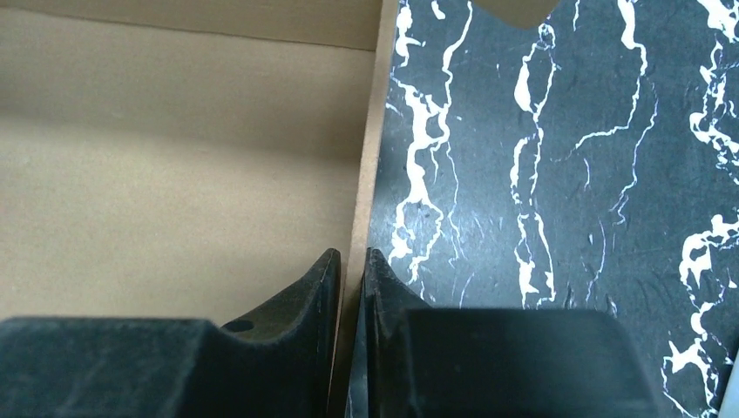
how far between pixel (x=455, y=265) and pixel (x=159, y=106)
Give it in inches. The segment joining pixel (x=455, y=265) and pixel (x=159, y=106) has a length of 6.6 in.
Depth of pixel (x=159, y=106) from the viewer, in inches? The z-distance from the camera to pixel (x=159, y=106) is 7.4 in.
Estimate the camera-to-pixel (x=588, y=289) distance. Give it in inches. Measured from the camera, pixel (x=588, y=289) is 7.5 in away.
